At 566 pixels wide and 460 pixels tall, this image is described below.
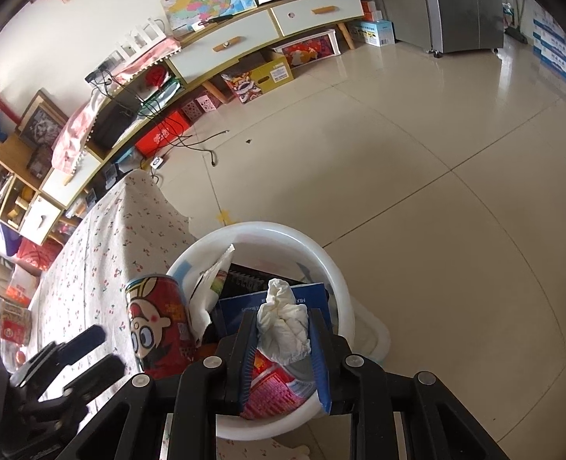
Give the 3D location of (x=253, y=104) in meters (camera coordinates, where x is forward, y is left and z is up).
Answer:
(0.953, 0.129, 0.556)

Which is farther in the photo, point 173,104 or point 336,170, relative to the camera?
point 173,104

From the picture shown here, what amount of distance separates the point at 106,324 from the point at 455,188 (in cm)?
72.2

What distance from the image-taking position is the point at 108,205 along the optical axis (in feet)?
1.12

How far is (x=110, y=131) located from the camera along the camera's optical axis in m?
0.88

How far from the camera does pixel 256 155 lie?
0.76 m

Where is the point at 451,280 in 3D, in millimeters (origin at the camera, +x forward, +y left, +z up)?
(392, -341, -92)

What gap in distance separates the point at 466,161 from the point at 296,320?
2.206 ft

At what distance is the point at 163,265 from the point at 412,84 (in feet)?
3.34

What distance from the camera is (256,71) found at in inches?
34.87

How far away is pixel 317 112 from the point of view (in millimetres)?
779

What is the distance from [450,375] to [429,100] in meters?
0.84

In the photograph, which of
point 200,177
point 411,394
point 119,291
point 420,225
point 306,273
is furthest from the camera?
point 200,177

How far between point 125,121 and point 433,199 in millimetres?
1281

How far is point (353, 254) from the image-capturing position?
0.49m

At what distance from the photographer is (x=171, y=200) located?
0.81 metres

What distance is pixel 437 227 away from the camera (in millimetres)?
452

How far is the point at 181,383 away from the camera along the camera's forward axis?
60mm

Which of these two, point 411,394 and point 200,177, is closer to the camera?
point 411,394

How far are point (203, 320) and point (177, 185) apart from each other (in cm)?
79.5

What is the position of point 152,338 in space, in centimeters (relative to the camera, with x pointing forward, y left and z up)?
(14.2, 9.5, -7.6)

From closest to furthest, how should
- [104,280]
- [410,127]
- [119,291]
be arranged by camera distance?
1. [119,291]
2. [104,280]
3. [410,127]

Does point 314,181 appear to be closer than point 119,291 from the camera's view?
No
